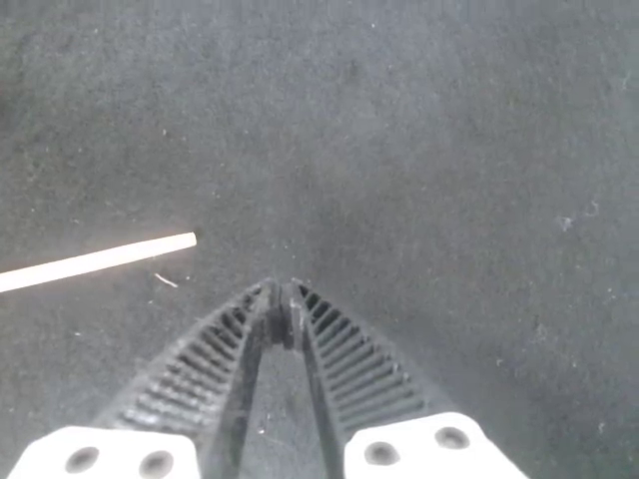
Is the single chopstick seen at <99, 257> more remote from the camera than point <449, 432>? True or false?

True.

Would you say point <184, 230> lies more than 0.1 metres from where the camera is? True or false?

True.

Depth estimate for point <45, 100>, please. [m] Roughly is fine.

0.16 metres.

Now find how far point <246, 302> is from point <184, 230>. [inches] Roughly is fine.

2 inches.

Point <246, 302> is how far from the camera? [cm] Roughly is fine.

12 centimetres.

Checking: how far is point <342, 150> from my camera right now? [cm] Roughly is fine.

15 centimetres.

